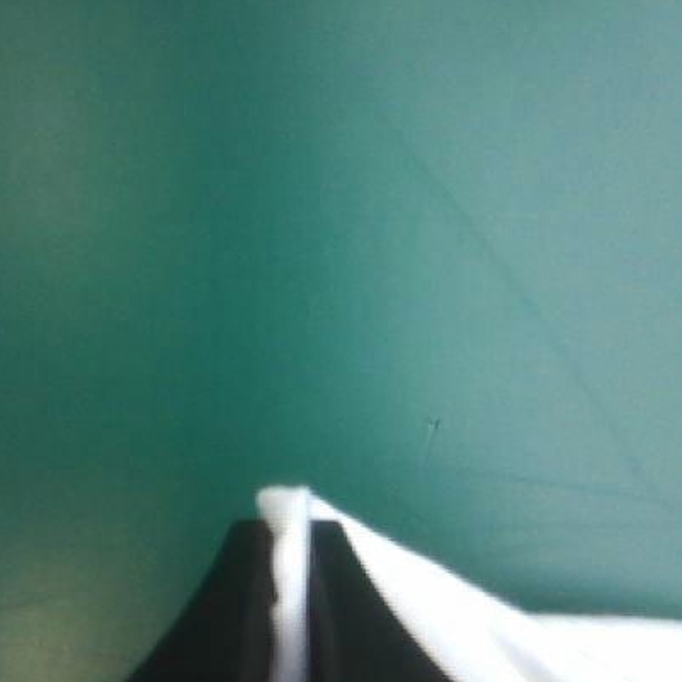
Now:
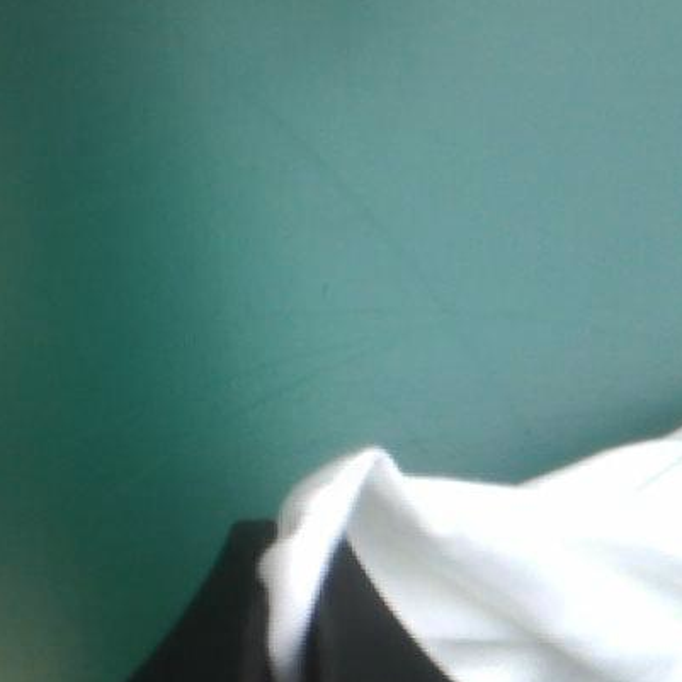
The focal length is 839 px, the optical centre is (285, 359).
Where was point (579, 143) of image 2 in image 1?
out of view
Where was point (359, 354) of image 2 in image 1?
[470, 543]
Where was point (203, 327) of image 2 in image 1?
[210, 451]
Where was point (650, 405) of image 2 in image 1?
out of view
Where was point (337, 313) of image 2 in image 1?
[440, 463]
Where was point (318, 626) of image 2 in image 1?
on the gripper
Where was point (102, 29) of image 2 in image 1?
out of view
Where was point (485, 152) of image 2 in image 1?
out of view
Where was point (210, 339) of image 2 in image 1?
[218, 474]
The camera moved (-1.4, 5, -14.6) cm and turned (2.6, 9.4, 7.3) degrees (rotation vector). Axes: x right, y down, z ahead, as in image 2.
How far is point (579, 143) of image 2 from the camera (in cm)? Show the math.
Same point in image 1: out of view, so can't triangulate
Depth by eye ≈ 35.7 cm
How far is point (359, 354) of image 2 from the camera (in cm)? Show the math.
Same point in image 1: (470, 543)
Lens distortion: small
With the camera's turn undone = (470, 543) rotated by (-2.6, -9.4, -7.3) degrees = (355, 562)
Disparity in y = 562 − 354 = 208 px
Pixels from centre = 562 − 359 = 203 px
Depth = (focal length × move down − pixels from centre × move ahead) / disparity = (839 × 5 − 203 × (-14.6)) / 208 = (4195 − (-2963.8)) / 208 = 7158.8 / 208 = 34.4 cm
